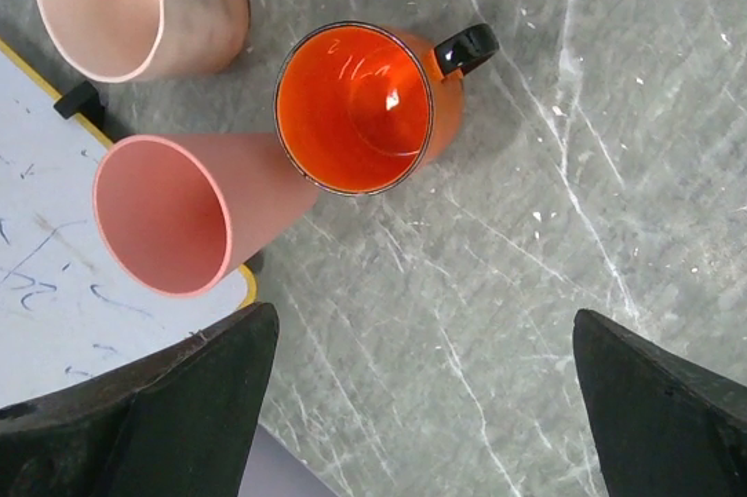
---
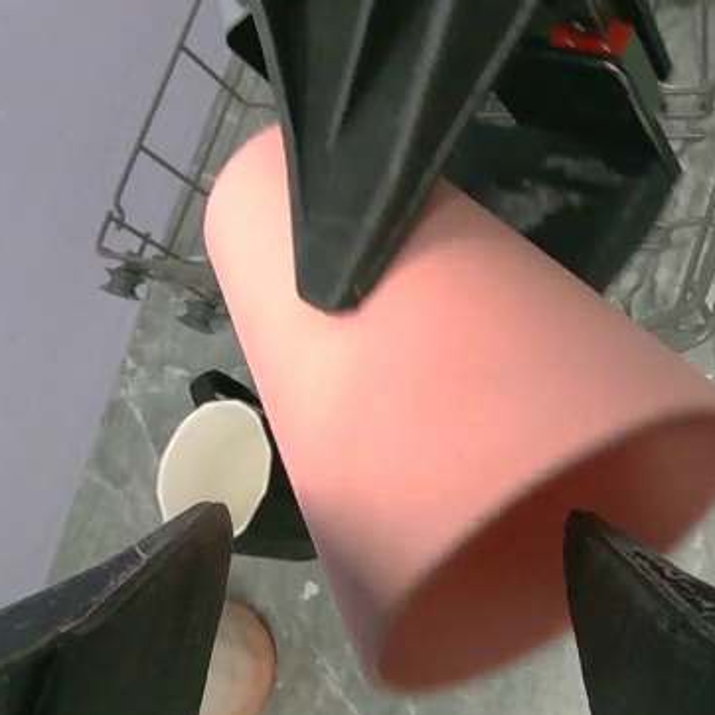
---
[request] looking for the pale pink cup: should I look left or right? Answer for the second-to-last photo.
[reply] left
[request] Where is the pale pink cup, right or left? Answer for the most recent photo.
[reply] right
